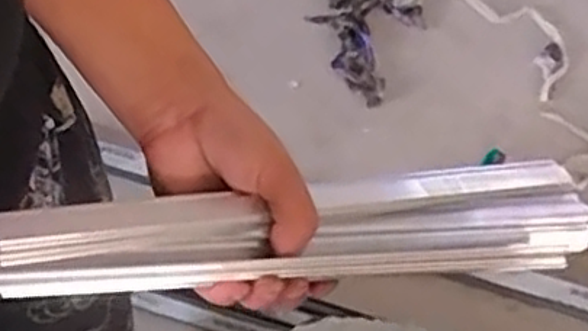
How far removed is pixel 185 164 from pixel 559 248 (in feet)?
0.77

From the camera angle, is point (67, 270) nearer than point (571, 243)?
Yes

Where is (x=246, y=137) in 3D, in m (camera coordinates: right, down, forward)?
(-0.026, -0.015, 0.486)

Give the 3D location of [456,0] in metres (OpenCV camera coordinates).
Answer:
(0.333, -0.339, 1.907)

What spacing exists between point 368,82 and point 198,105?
1.32m

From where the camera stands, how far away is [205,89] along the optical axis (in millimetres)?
490

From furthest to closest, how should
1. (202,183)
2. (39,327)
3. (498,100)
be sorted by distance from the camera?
1. (498,100)
2. (39,327)
3. (202,183)

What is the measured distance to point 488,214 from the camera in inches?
21.42

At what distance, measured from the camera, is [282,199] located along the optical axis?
1.572 ft

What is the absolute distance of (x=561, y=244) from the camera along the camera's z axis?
1.812 ft

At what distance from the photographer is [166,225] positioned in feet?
1.56

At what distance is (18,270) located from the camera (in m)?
0.44

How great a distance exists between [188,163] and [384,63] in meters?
1.38

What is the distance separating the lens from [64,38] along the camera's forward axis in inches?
18.99

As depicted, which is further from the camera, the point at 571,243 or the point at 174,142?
the point at 571,243

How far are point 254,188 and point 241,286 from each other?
54mm

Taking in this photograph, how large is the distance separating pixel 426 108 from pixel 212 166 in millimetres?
1338

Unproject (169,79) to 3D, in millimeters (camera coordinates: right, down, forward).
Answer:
(-68, -47, 485)

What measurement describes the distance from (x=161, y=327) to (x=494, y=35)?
0.93 m

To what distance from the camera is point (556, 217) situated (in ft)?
1.81

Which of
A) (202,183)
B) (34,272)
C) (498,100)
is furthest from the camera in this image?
(498,100)

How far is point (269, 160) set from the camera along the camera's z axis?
484mm

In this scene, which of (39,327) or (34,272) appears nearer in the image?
(34,272)
